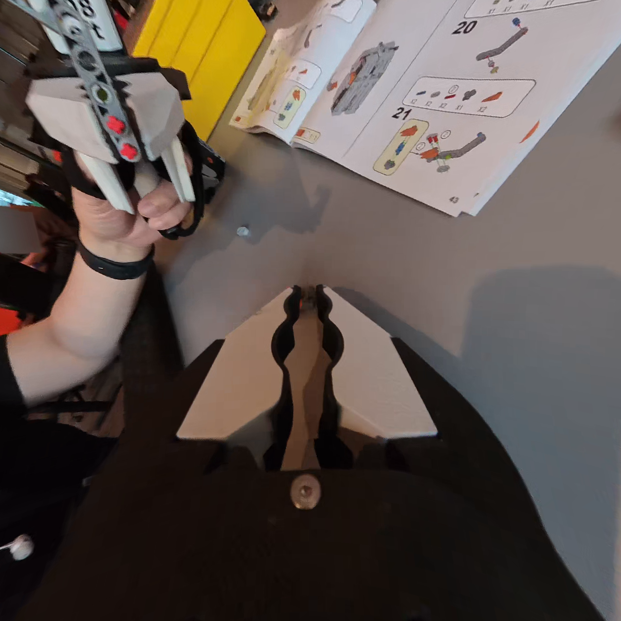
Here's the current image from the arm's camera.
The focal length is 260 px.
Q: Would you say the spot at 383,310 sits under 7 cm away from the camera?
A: No
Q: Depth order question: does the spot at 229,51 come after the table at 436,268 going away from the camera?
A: Yes
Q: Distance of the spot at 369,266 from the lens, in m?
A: 0.155 m
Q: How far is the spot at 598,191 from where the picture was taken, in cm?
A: 9.8 cm
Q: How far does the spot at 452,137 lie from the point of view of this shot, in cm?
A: 14.0 cm
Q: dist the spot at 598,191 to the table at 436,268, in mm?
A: 60 mm
